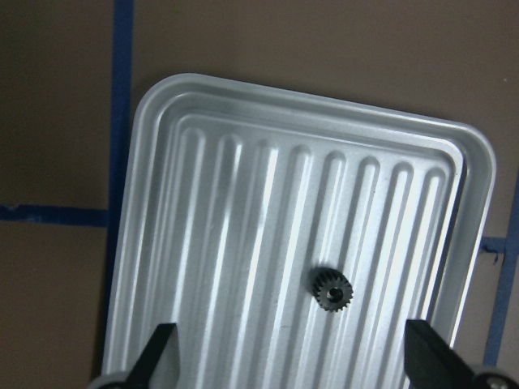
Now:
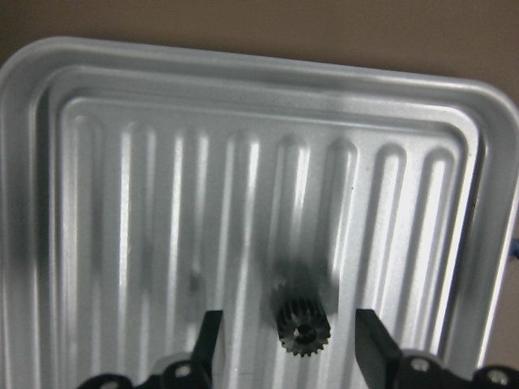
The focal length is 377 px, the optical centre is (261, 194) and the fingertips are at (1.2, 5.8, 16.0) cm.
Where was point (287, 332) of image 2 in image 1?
[322, 292]
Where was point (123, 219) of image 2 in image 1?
[211, 203]
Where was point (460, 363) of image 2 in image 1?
[442, 326]
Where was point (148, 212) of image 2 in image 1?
[229, 199]
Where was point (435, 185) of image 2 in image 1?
[431, 193]
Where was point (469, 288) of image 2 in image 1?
[451, 270]
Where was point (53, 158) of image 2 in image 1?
[167, 155]
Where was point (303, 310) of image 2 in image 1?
[335, 277]
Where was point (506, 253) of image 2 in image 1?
[478, 246]
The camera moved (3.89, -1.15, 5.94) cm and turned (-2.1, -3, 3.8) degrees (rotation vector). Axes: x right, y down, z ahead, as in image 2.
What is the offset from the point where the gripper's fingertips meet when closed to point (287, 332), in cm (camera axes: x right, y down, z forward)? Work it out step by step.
Match in image 1: (322, 292)
Lens distortion: small
Corrected for the turn = (322, 292) rotated by (2.1, 3, -3.8) degrees = (348, 273)
Shift in x = 348 - 287 = 61 px
Pixels from centre = 348 - 261 = 87 px
Depth = (focal length * move right - pixels from centre * move ahead) / shift = (377 * 3.89 - 87 * 5.94) / 61 = (1466.53 - 516.78) / 61 = 949.75 / 61 = 15.6 cm
Right of the camera = (x - centre x) * depth / focal length = (287 - 261) * 15.6 / 377 = 1.1 cm
Down from the camera = (y - centre y) * depth / focal length = (332 - 194) * 15.6 / 377 = 5.7 cm
Offset = (right, down, depth) - fingertips = (1.1, 5.7, 15.6) - (1.2, 5.8, 16.0) = (-0.1, -0.1, -0.4) cm
Between the fingers? yes
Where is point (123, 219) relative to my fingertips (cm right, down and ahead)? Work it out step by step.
Match in image 1: (211, 203)
Lens distortion: small
Corrected for the turn = (211, 203) rotated by (2.1, 3, -3.8) degrees = (231, 192)
Shift in x = 231 - 123 = 108 px
Pixels from centre = 231 - 261 = -30 px
Depth = (focal length * move right - pixels from centre * move ahead) / shift = (377 * 3.89 - (-30) * 5.94) / 108 = (1466.53 - (-178.2)) / 108 = 1644.73 / 108 = 15.2 cm
Right of the camera = (x - centre x) * depth / focal length = (123 - 261) * 15.2 / 377 = -5.6 cm
Down from the camera = (y - centre y) * depth / focal length = (219 - 194) * 15.2 / 377 = 1.0 cm
Offset = (right, down, depth) - fingertips = (-5.6, 1.0, 15.2) - (1.2, 5.8, 16.0) = (-6.8, -4.8, -0.8) cm
Between the fingers? no
